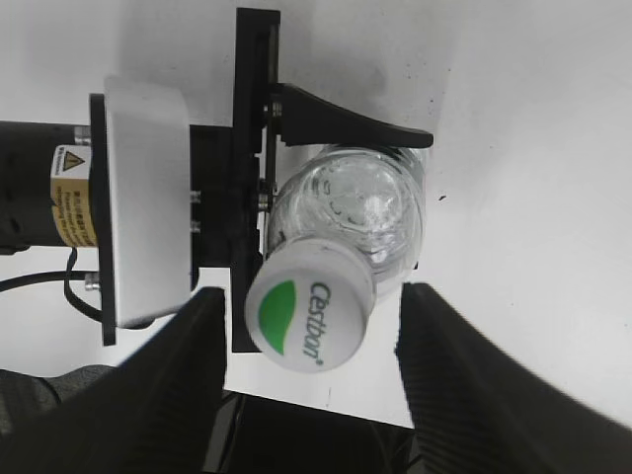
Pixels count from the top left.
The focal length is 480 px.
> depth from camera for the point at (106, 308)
0.146 meters
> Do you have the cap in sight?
yes
